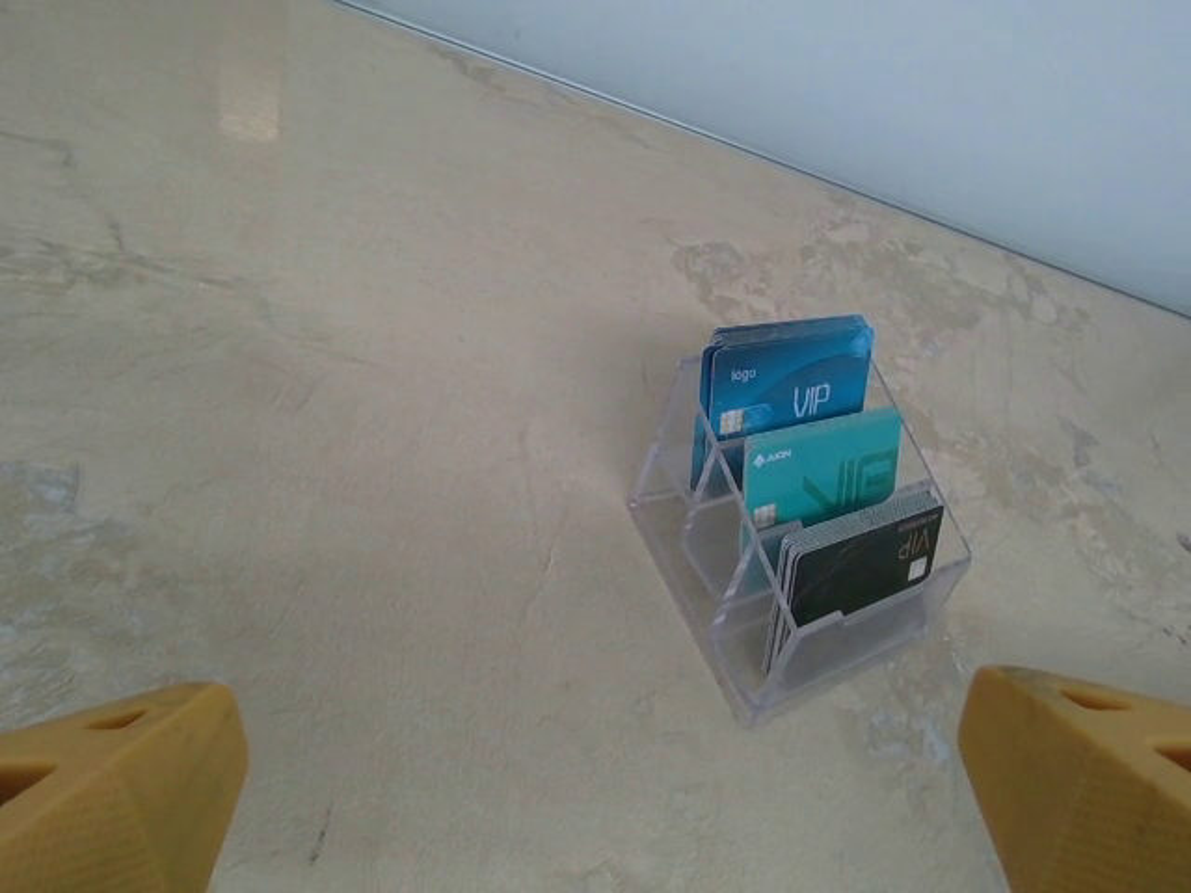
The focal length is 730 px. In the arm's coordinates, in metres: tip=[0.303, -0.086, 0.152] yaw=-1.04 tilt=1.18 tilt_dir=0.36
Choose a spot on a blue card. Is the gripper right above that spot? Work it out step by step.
Blue card: at (812, 473)
Spot straight below the gripper: (398, 875)
Gap right in the picture ≈ 0.121 m
Gap up in the picture ≈ 0.132 m
Picture right, in the arm's axes = (cos(yaw), sin(yaw)) = (cos(-1.04), sin(-1.04)) = (0.506, -0.862)
Picture up, in the arm's axes = (-sin(yaw), cos(yaw)) = (0.862, 0.506)
Move = gap right × picture right + gap up × picture up = 0.121 × (0.506, -0.862) + 0.132 × (0.862, 0.506) = (0.175, -0.038) m
Goal = tip + move = (0.303, -0.086) + (0.175, -0.038) = (0.478, -0.124) m
Length of the move = √(0.175² + (-0.038)²) = 0.179 m
Lined up (within 0.02 m)? 0.179 ≥ 0.02, so no
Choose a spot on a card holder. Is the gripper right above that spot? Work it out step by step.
Card holder: at (717, 568)
Spot straight below the gripper: (398, 875)
Gap right in the picture ≈ 0.094 m
Gap up in the picture ≈ 0.101 m
Picture right, in the arm's axes = (cos(yaw), sin(yaw)) = (cos(-1.04), sin(-1.04)) = (0.506, -0.862)
Picture up, in the arm's axes = (-sin(yaw), cos(yaw)) = (0.862, 0.506)
Move = gap right × picture right + gap up × picture up = 0.094 × (0.506, -0.862) + 0.101 × (0.862, 0.506) = (0.135, -0.030) m
Goal = tip + move = (0.303, -0.086) + (0.135, -0.030) = (0.438, -0.116) m
Length of the move = √(0.135² + (-0.030)²) = 0.138 m
Lined up (within 0.02 m)? 0.138 ≥ 0.02, so no
